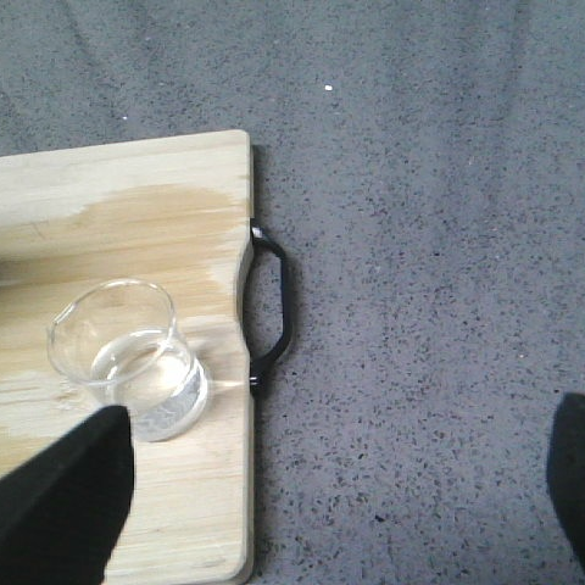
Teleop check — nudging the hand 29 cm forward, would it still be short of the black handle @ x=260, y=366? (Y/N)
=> N
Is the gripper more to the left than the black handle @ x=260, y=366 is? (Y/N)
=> N
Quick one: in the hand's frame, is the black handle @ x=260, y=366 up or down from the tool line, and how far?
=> down 7.1 cm
